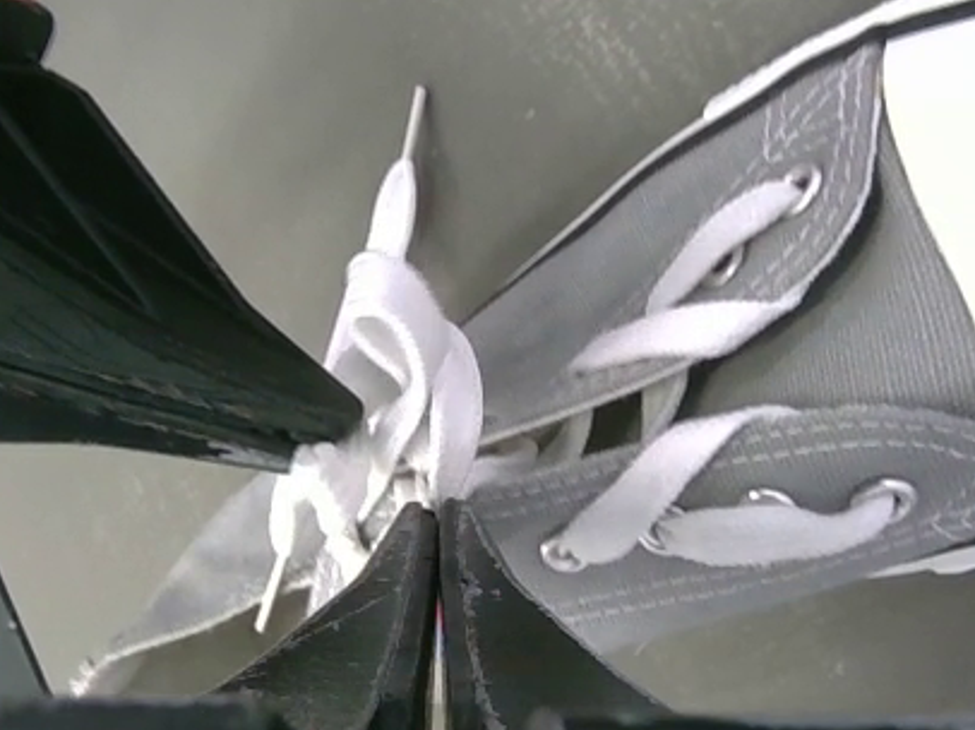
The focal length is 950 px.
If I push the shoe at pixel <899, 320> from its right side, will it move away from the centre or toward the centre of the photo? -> toward the centre
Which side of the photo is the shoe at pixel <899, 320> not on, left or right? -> left
